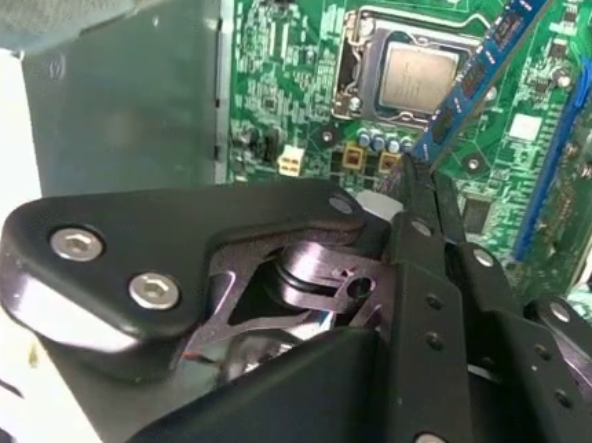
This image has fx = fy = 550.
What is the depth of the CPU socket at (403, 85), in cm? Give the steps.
Real span ≈ 5.0 cm
Endpoints: (397, 124), (415, 14)
Span in the image = √((415 - 397)² + (124 - 14)²) = 111 px
Depth = focal length × real span / span in the image = 550 × 5.0 / 111 = 24.8 cm
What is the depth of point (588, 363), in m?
0.111
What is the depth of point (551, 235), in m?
0.253
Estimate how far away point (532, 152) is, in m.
0.273
